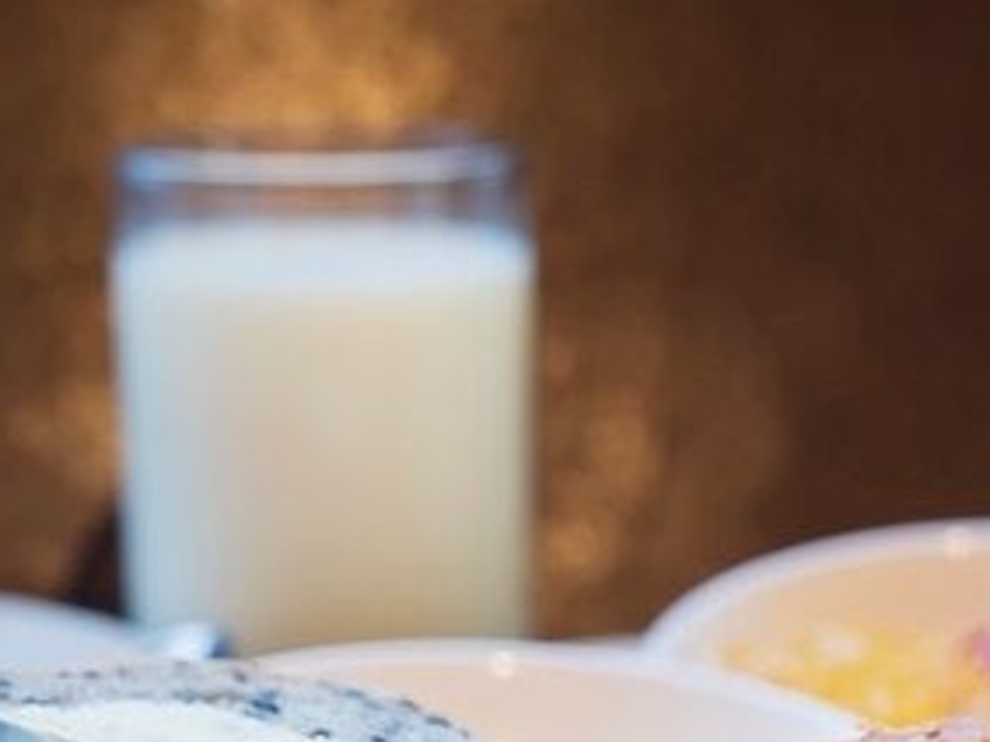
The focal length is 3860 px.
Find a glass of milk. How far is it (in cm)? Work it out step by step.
Position in the image: (327, 390)
Edges: (309, 145), (344, 638)
Apparent size = √((344 − 309)² + (638 − 145)²) = 494 px
True size ≈ 8.2 cm
Distance = focal length × true size / apparent size = 3860 × 8.2 / 494 = 64.1 cm
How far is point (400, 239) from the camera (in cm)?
63.9
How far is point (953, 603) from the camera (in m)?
0.63
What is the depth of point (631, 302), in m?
0.71
